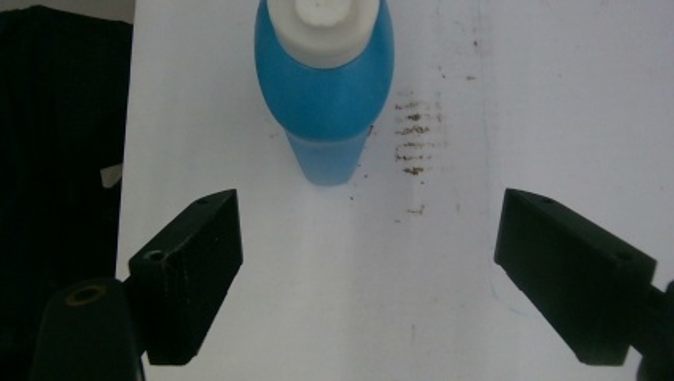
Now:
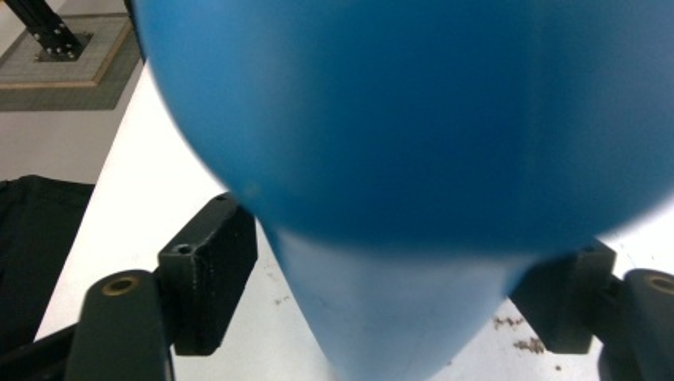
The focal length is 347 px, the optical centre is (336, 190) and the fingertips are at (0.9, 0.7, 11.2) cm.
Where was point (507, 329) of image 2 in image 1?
[402, 162]
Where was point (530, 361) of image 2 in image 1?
[409, 178]
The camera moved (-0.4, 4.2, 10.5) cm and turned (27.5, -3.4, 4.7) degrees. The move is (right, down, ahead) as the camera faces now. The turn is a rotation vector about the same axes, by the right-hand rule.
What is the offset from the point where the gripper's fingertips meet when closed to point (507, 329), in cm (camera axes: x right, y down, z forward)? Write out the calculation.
In image 1: (402, 162)
Lens distortion: small
With the camera's turn undone = (402, 162) rotated by (-27.5, 3.4, -4.7) degrees = (435, 330)
Disparity in x = 435 - 507 = -72 px
Pixels from centre = 435 - 336 = 99 px
Depth = (focal length * move right - pixels from centre * move ahead) / disparity = (347 * (-0.4) - 99 * 10.5) / (-72) = (-138.8 - 1039.5) / (-72) = -1178.3 / (-72) = 16.4 cm
Right of the camera ~ 8.2 cm
Down from the camera ~ 6.7 cm
Offset = (right, down, depth) - fingertips = (8.2, 6.7, 16.4) - (0.9, 0.7, 11.2) = (7.3, 6.0, 5.2) cm
Would the fingertips close on that exact spot? no
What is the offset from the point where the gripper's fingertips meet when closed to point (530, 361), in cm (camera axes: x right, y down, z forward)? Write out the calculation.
In image 1: (409, 178)
Lens distortion: small
With the camera's turn undone = (409, 178) rotated by (-27.5, 3.4, -4.7) degrees = (446, 349)
Disparity in x = 446 - 530 = -84 px
Pixels from centre = 446 - 336 = 110 px
Depth = (focal length * move right - pixels from centre * move ahead) / disparity = (347 * (-0.4) - 110 * 10.5) / (-84) = (-138.8 - 1155) / (-84) = -1293.8 / (-84) = 15.4 cm
Right of the camera ~ 8.7 cm
Down from the camera ~ 7.7 cm
Offset = (right, down, depth) - fingertips = (8.7, 7.7, 15.4) - (0.9, 0.7, 11.2) = (7.8, 7.0, 4.2) cm
Would the fingertips close on that exact spot? no
